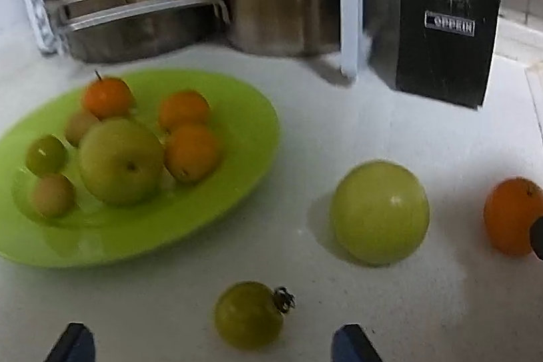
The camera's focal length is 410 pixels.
To decrease the gap between the small green tomato at column 251, row 315 and the large green apple at column 379, row 213 by moving only the small green tomato at column 251, row 315, do I sweep it left or right in the image?

right

Going straight to the small green tomato at column 251, row 315 from the large green apple at column 379, row 213, does the wrist move toward the image's right or left side?

left

Hit the orange at column 513, row 215 from its left side, as seen in the image: would it move toward the picture's middle?

no

